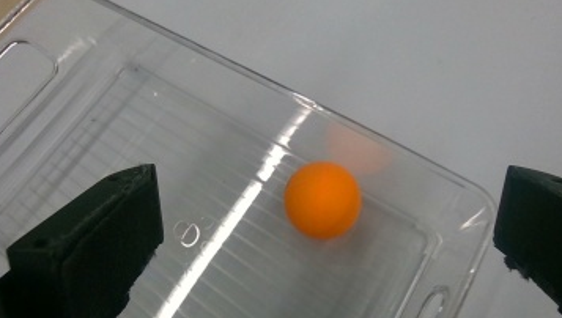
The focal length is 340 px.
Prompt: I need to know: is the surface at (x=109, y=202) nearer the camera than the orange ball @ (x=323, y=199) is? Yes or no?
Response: yes

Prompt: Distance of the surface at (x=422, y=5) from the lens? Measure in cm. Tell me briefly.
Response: The surface at (x=422, y=5) appears at a camera distance of 24.7 centimeters.

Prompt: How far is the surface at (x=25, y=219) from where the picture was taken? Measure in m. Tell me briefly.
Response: The range from the camera to the surface at (x=25, y=219) is 0.242 meters.

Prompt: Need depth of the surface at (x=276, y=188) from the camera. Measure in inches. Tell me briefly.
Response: Along the camera's viewing axis, the surface at (x=276, y=188) is 8.5 inches out.

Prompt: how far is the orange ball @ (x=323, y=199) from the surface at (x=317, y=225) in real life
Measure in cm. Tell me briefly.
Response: Measured point to point, the surface at (x=317, y=225) and the orange ball @ (x=323, y=199) are 1.4 centimeters apart.

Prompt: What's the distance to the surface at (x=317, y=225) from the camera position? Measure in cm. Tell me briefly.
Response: Relative to the camera, the surface at (x=317, y=225) sits at a depth of 16.9 centimeters.

